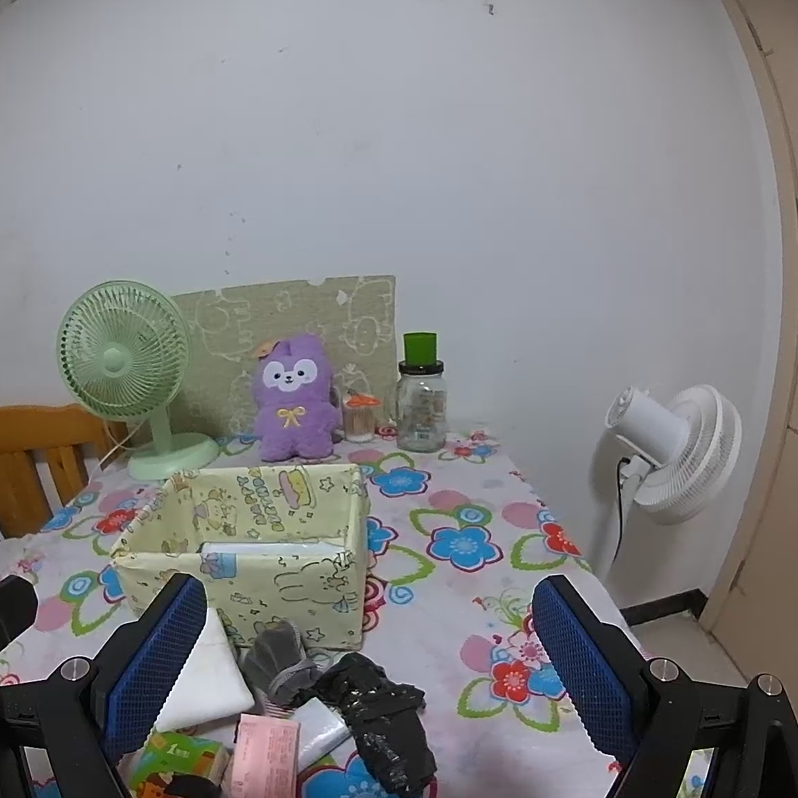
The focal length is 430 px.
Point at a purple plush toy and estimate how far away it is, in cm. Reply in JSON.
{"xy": [296, 419], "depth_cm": 65.8}
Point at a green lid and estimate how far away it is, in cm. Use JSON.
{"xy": [419, 346], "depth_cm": 62.4}
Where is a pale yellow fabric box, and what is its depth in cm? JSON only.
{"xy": [311, 587], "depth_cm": 28.5}
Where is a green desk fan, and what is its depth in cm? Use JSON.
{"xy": [122, 337], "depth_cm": 50.9}
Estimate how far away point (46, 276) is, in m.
0.640
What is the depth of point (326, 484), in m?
0.414
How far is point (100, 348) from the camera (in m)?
0.504
